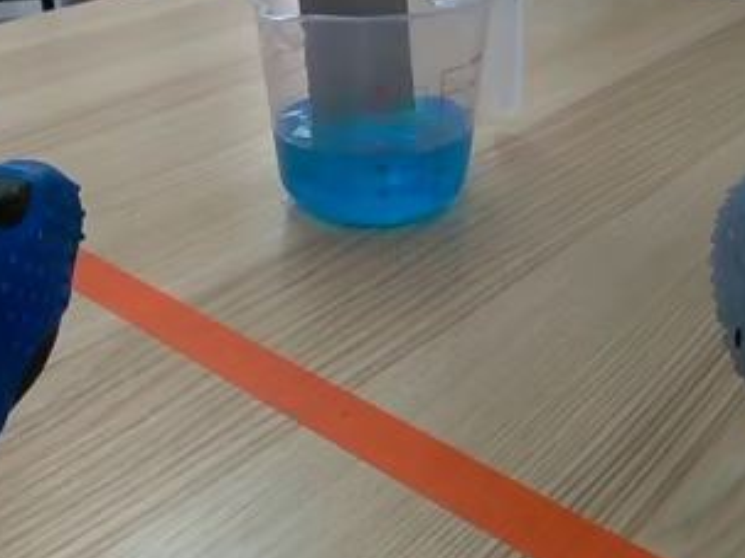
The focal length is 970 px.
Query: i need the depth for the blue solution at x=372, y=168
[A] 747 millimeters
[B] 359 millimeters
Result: B
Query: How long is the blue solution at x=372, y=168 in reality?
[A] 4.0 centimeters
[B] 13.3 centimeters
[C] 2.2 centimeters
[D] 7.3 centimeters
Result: D
